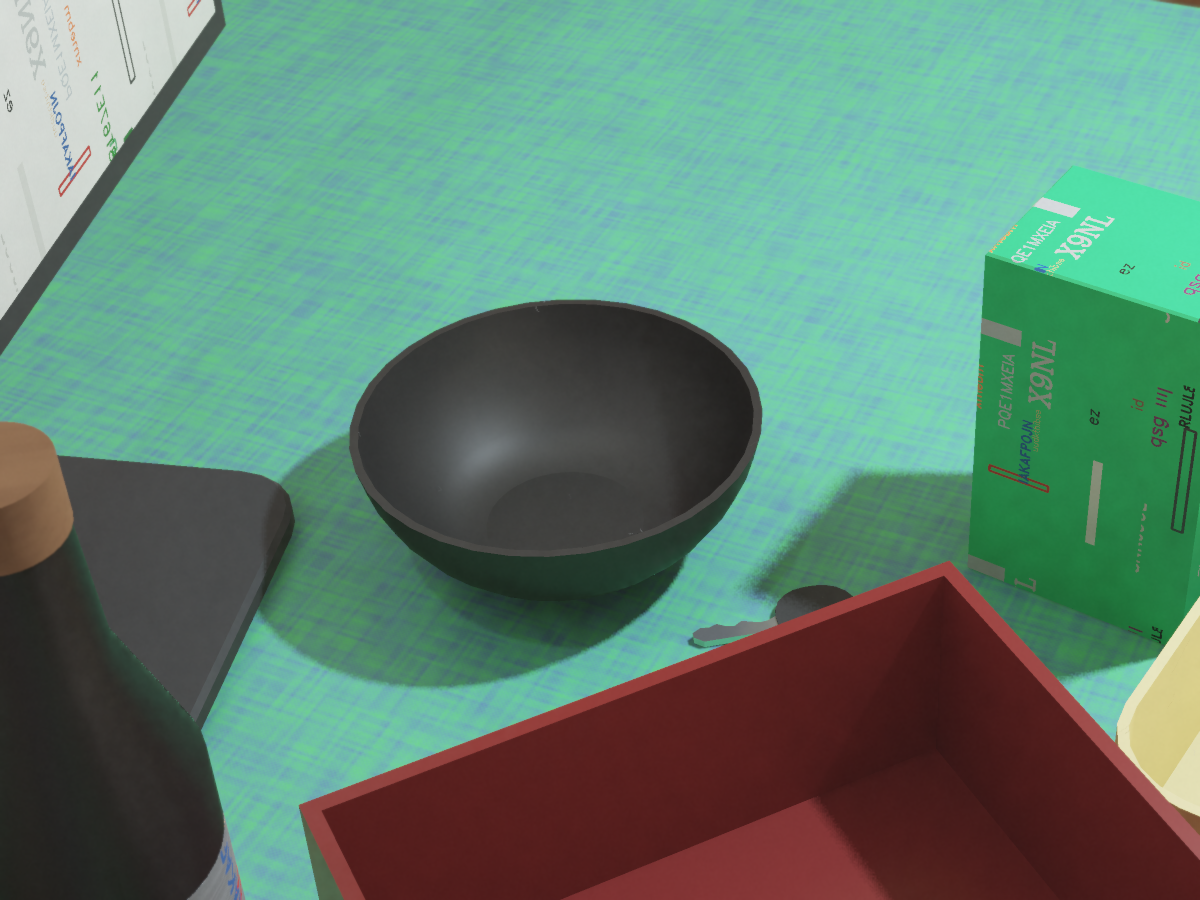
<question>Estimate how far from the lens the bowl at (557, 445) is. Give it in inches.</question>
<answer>31.7 inches</answer>
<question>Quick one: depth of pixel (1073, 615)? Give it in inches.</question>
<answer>28.7 inches</answer>
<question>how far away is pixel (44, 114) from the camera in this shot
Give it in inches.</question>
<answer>29.3 inches</answer>
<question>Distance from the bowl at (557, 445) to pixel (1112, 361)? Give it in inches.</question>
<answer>8.7 inches</answer>
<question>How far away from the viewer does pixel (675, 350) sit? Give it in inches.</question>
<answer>31.1 inches</answer>
